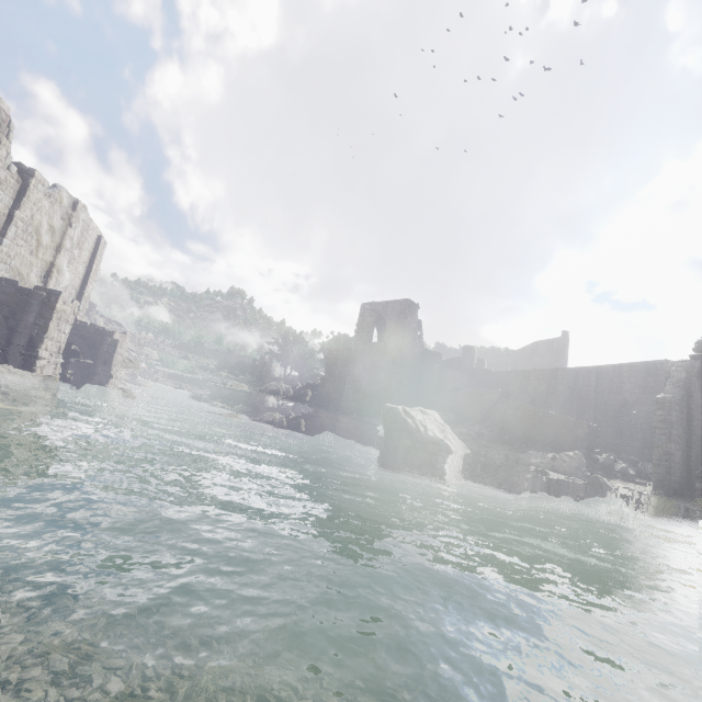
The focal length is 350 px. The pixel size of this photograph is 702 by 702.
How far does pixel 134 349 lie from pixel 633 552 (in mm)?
74466

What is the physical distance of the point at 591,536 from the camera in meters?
9.88

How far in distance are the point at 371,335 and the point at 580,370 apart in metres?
18.2

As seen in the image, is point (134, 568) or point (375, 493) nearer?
point (134, 568)

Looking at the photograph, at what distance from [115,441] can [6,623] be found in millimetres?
7375

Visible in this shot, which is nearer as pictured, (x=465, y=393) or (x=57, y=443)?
(x=57, y=443)

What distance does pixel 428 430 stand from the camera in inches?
581

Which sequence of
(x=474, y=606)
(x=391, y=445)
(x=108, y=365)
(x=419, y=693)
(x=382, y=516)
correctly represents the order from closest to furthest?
(x=419, y=693)
(x=474, y=606)
(x=382, y=516)
(x=391, y=445)
(x=108, y=365)

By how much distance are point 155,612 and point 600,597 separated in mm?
8373

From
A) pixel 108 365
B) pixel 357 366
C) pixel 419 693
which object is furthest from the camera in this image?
pixel 357 366

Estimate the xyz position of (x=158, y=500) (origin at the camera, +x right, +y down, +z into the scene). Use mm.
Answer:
(-3447, 2681, 6285)

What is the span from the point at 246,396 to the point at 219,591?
108 feet

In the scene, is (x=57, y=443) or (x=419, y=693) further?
(x=57, y=443)

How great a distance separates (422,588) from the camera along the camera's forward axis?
18.9 ft

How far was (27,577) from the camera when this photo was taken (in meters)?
3.35

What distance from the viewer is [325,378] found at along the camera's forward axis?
39156 mm

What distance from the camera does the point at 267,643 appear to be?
3562mm

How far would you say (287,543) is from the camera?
6.31 m

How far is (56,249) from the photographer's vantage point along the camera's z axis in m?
20.6

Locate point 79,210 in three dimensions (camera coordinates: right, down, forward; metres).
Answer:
(-16.71, -8.68, 21.61)

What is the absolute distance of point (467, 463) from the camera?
16219mm

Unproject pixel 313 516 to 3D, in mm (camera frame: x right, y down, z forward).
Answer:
(-909, 3965, 8430)

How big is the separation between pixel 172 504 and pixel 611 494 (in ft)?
50.1
